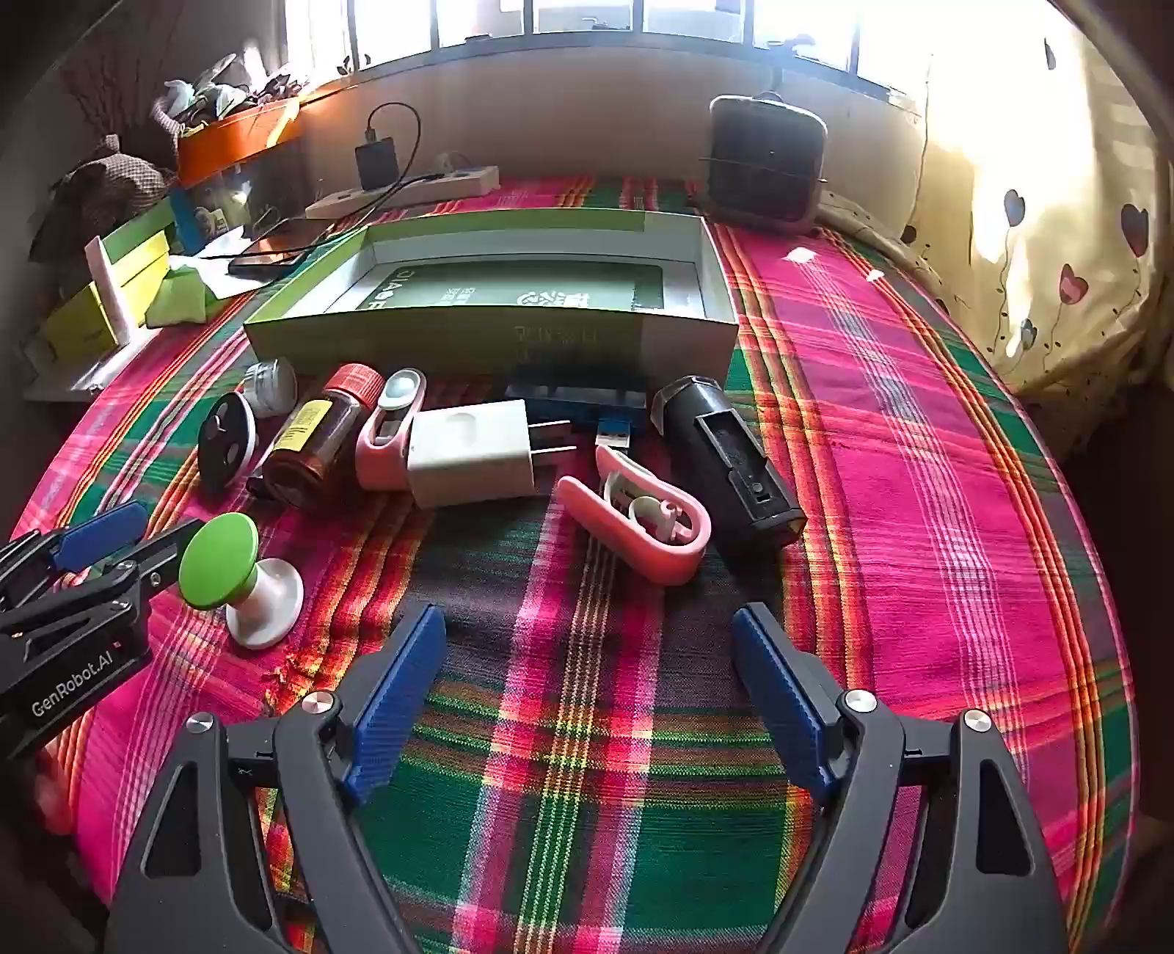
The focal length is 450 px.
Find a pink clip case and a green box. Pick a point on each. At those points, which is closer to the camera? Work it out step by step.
Pink clip case: pixel (650, 538), depth ≈ 12.0 cm
Green box: pixel (499, 289), depth ≈ 24.6 cm
Compare the depths: 12.0 < 24.6
Closer: pink clip case
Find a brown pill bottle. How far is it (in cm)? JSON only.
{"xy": [312, 459], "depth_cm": 12.6}
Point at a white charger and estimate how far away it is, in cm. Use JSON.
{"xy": [467, 455], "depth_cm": 13.6}
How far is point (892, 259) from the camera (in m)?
0.359
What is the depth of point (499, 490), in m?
0.144
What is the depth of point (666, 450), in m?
0.163
